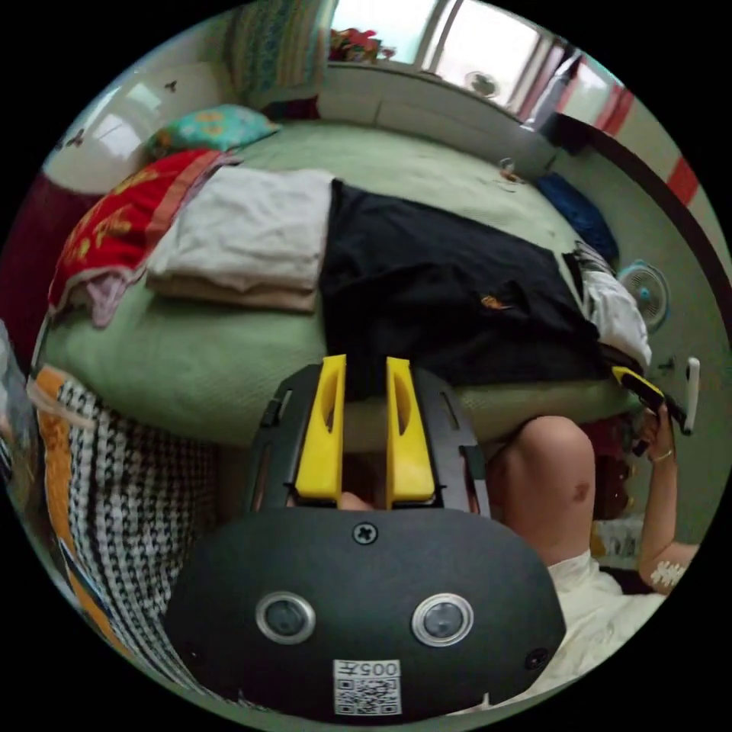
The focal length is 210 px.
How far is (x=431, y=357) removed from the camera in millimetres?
310

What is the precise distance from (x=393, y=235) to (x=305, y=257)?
176 mm

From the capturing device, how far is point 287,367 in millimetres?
277

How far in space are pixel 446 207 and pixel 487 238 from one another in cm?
14.5

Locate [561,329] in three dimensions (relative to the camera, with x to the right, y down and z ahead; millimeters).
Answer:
(426, -96, 360)

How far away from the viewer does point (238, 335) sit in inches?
10.81

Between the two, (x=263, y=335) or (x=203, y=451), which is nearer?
(x=263, y=335)

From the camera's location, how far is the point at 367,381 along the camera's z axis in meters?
0.292

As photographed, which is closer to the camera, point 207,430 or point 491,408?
point 207,430

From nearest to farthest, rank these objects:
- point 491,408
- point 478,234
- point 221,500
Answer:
point 491,408 → point 478,234 → point 221,500

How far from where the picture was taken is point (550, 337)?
359mm

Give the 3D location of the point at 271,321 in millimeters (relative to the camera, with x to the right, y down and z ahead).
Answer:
(-148, -75, 292)

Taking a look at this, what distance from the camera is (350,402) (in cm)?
28.4

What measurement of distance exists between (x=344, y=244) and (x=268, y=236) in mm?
125

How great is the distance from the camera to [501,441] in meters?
0.384

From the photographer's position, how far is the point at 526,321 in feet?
1.111

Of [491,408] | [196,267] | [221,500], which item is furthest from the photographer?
[221,500]

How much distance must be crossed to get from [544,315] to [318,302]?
0.463 m

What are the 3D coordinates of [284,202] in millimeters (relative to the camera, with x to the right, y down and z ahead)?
(-163, -316, 306)

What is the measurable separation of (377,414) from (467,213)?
1.979 feet

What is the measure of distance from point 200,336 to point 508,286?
22.66 inches

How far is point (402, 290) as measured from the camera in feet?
1.049
